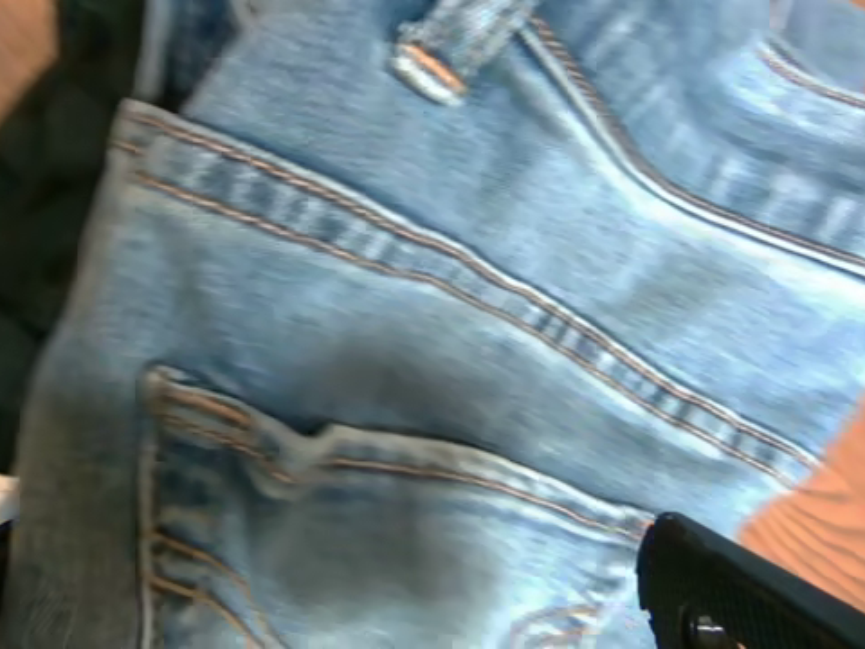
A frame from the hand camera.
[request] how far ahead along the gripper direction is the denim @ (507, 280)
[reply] Around 179 millimeters forward.
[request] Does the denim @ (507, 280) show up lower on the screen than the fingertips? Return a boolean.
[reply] False.
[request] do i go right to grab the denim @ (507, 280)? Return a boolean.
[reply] True
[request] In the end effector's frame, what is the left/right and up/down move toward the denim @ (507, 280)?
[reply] It's 64 millimeters right and 27 millimeters down in the gripper's frame.
